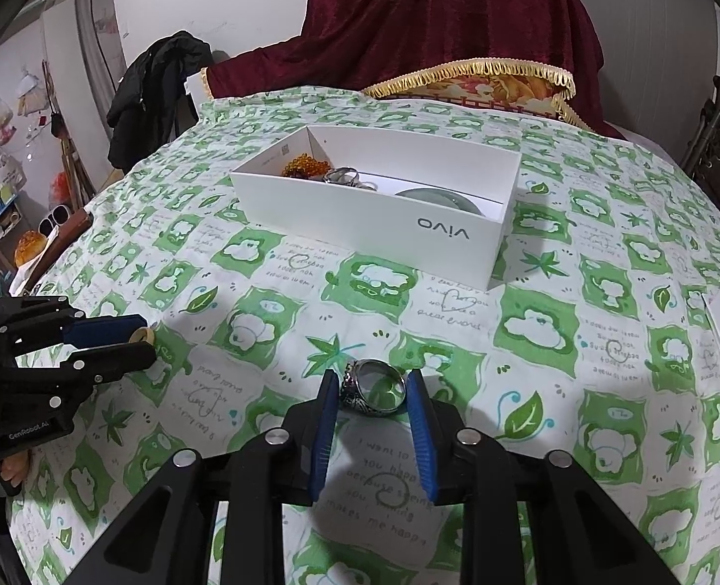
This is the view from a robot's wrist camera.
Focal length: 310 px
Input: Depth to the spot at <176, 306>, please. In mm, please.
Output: 175 millimetres or so.
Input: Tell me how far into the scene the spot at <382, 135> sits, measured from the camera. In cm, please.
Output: It's about 21.8 centimetres away.
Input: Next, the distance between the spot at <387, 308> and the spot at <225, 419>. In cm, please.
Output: Roughly 9.6 centimetres in a straight line.
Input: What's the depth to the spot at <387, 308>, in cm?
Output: Depth: 15.3 centimetres.
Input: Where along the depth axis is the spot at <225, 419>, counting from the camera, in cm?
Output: About 12.2 centimetres.
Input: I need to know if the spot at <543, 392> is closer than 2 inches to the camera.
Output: No.
